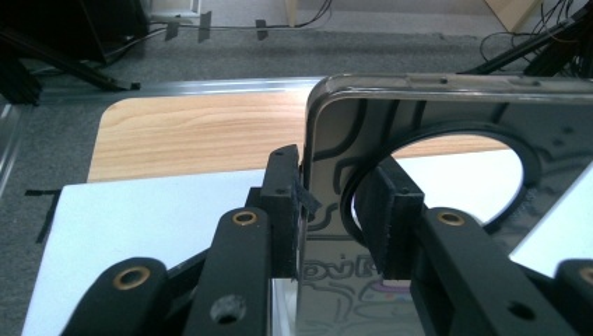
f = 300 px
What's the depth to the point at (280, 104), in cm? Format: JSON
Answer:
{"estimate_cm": 31.0}
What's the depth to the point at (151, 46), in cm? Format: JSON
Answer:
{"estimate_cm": 131.0}
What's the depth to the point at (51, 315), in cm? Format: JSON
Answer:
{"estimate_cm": 18.2}
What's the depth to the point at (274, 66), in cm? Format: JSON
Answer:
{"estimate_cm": 130.8}
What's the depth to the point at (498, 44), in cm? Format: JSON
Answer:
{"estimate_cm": 152.8}
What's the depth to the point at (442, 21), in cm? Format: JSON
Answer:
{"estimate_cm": 159.3}
